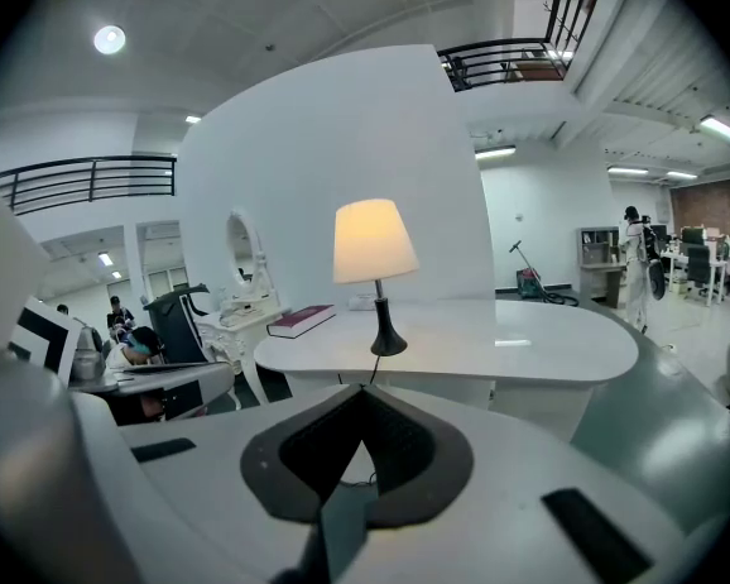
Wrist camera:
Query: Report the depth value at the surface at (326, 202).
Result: 96.7 cm
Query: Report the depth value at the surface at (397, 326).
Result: 62.6 cm
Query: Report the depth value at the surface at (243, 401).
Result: 138.4 cm
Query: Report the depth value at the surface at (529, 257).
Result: 253.5 cm
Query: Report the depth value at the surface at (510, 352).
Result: 34.7 cm
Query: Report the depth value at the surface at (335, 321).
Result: 80.8 cm
